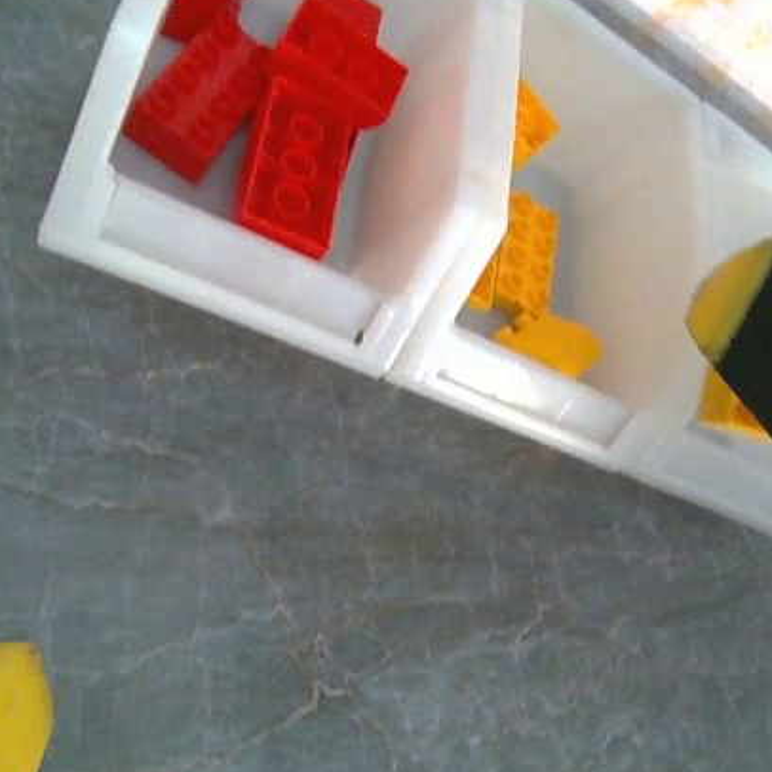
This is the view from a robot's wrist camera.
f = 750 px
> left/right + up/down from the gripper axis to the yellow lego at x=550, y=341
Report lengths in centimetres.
right 6.1 cm; down 4.6 cm
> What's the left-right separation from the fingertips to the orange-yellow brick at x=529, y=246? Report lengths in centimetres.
right 5.7 cm
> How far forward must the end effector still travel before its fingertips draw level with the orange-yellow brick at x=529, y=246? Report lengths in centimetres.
28.9 cm
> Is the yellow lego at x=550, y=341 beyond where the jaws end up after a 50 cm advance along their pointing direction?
no
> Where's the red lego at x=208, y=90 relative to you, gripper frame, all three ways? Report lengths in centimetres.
left 7.5 cm; up 5.6 cm; forward 22.7 cm
